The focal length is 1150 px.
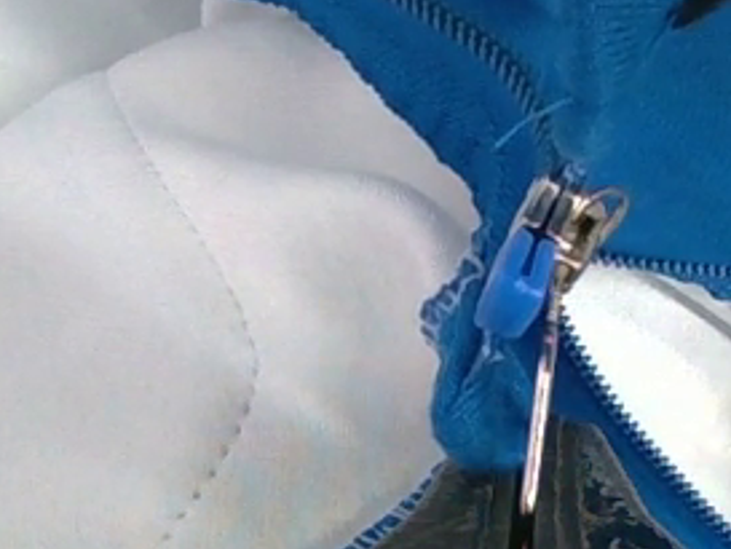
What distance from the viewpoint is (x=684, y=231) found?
0.257m

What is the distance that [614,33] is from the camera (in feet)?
0.365

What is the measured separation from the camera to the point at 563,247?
4.56 inches

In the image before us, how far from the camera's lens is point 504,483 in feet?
0.372

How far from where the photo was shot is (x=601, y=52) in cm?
11.2

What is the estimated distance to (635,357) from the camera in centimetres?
26.2

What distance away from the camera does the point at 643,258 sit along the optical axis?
0.255 m

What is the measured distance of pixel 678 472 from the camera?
261 millimetres
